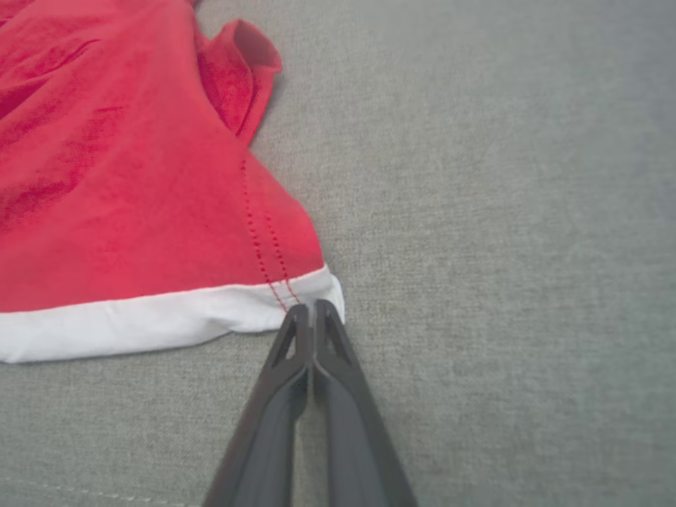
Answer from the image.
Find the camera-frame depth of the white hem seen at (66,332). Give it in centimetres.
11.1 centimetres
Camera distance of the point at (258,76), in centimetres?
13.9 centimetres
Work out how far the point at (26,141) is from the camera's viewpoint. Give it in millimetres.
154 millimetres
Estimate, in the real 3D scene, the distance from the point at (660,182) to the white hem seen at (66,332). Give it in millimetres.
184 millimetres
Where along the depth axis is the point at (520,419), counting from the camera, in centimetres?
8.2 centimetres
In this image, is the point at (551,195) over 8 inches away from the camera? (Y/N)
N
